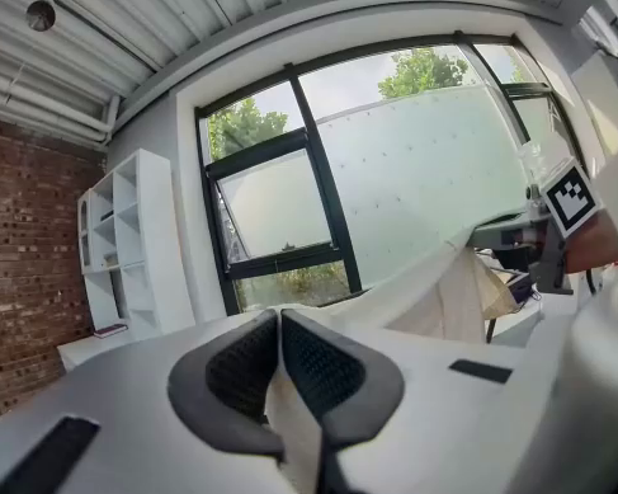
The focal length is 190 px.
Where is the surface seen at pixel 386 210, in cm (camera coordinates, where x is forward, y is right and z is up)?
(123.4, 51.7, 23.3)

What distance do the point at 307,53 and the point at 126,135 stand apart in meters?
1.931

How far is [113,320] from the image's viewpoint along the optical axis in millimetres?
1036

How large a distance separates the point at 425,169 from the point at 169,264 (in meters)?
1.729

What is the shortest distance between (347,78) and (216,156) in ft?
4.266

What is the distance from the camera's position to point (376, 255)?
49.89 inches

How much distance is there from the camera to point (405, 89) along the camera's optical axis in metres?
1.127

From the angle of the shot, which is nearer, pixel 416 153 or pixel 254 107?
pixel 416 153

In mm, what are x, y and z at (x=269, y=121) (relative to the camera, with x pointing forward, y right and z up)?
(1314, -295, 1014)

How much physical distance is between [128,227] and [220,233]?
0.651 meters

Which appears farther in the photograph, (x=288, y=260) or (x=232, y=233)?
(x=232, y=233)

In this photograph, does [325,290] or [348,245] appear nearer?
[348,245]

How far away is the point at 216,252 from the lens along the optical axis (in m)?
1.342

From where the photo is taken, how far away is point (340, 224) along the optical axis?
118.3 centimetres

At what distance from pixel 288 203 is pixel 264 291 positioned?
69.2 cm

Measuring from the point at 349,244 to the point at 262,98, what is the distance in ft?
4.616

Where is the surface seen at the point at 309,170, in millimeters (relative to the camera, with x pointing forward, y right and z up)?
(1327, 10, 554)

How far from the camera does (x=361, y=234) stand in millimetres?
1272

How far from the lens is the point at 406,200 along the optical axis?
1.207 m

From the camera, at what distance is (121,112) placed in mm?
1046

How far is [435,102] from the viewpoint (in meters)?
1.097
